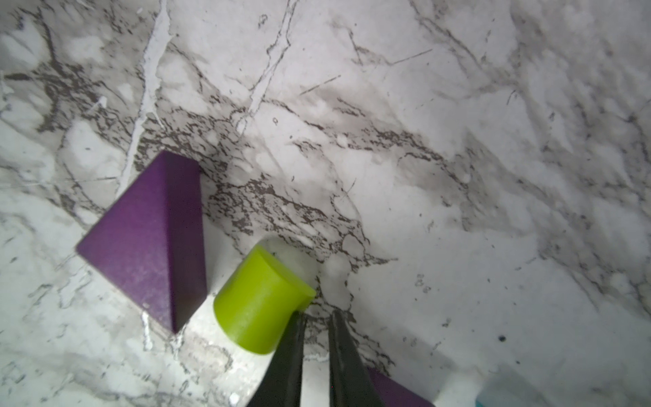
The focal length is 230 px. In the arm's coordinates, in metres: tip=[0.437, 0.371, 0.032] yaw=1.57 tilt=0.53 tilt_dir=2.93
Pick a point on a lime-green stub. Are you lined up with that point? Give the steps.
Lime-green stub: at (260, 303)
Spot straight below the gripper: (317, 315)
Offset right in the image: about -0.024 m
Offset up in the image: about 0.012 m
Image right, in the arm's axes = (cos(yaw), sin(yaw)) = (cos(1.57), sin(1.57)) = (0.001, 1.000)
Image up, in the arm's axes = (-sin(yaw), cos(yaw)) = (-1.000, 0.001)
Move = offset right * image right + offset up * image up = -0.024 * (0.001, 1.000) + 0.012 * (-1.000, 0.001) = (-0.012, -0.024) m
Goal = tip + move = (0.437, 0.371) + (-0.012, -0.024) = (0.425, 0.347) m
Length of the move = sqrt((-0.012)^2 + (-0.024)^2) = 0.027 m
Lined up (within 0.02 m)? 0.027 >= 0.02, so no
